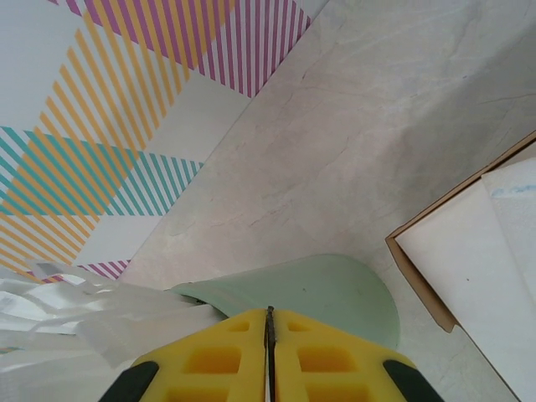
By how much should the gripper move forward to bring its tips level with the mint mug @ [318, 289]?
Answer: 7.8 cm
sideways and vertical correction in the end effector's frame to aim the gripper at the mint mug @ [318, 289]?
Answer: right: 2.9 cm, down: 5.4 cm
